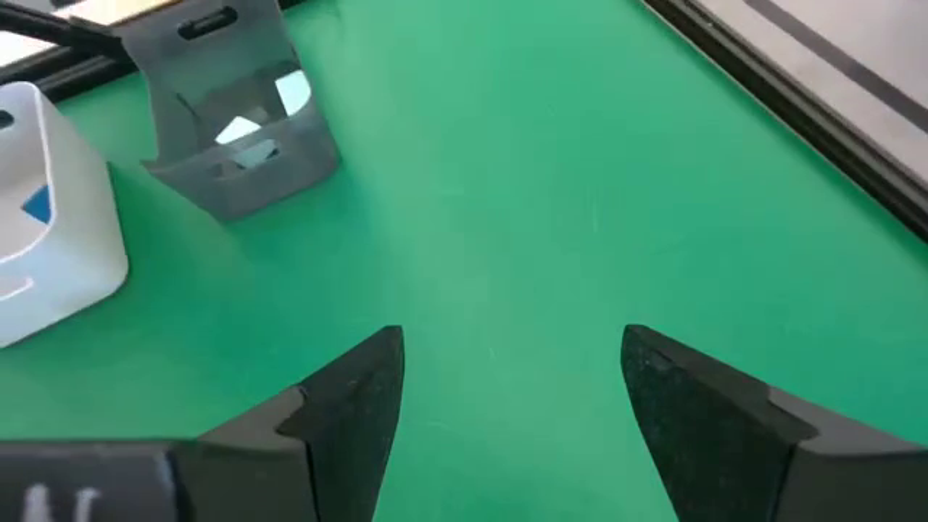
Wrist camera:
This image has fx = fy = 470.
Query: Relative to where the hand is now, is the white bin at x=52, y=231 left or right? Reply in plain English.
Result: Going by the photo, left.
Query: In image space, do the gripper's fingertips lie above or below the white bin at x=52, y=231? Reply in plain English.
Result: The gripper's fingertips appear below the white bin at x=52, y=231 in the camera image.
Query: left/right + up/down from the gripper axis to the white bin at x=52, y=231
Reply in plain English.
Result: Move the gripper 28.7 centimetres to the left and 3.2 centimetres down.
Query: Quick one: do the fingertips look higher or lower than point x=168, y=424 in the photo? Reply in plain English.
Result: The fingertips are higher in the photo.
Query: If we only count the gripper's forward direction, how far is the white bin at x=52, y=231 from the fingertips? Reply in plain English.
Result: 20.1 centimetres.
